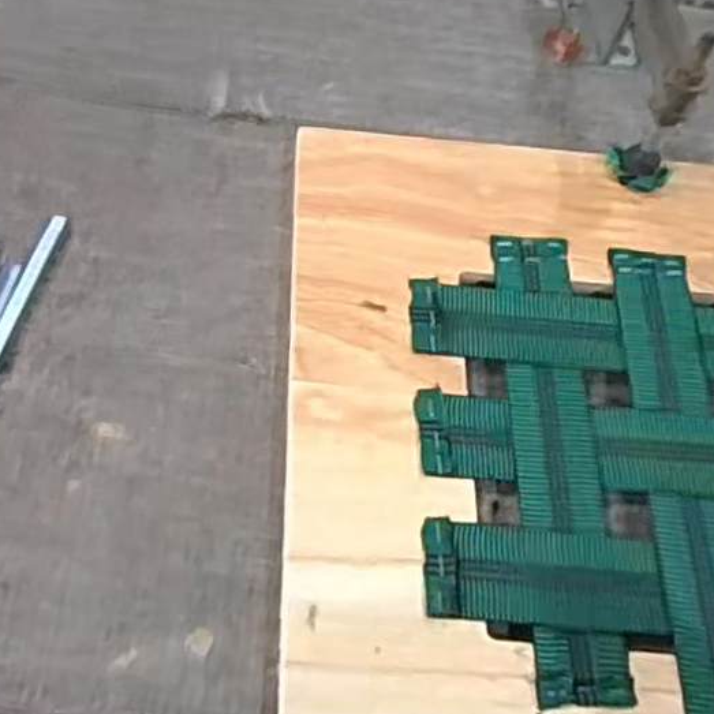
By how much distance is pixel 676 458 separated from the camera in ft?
1.808

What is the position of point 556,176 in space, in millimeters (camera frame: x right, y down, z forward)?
(128, -118, 612)

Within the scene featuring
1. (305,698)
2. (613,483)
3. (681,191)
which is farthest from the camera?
(681,191)

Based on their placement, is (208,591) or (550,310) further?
(550,310)

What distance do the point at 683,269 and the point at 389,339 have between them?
7.59 inches

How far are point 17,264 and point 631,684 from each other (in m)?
0.394

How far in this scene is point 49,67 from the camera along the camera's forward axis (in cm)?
60.8

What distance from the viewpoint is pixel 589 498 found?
53.2 cm

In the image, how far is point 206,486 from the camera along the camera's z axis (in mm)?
515

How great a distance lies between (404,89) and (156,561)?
352mm

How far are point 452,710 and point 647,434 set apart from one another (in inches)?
7.22

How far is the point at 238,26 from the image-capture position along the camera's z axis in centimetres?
65.2

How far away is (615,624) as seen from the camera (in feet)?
1.664

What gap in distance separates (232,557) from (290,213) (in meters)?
0.209

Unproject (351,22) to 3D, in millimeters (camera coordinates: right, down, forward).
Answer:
(-4, -248, 672)

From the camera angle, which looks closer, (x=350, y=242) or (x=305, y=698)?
(x=305, y=698)

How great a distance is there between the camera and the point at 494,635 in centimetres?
49.8

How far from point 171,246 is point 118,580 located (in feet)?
0.636

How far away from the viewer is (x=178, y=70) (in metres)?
0.623

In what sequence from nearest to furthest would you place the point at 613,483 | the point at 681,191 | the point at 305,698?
the point at 305,698 < the point at 613,483 < the point at 681,191

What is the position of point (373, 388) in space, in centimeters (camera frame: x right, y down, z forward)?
(0.8, 1.5, 53.7)

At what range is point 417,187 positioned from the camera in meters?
0.591

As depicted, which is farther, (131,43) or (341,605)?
(131,43)
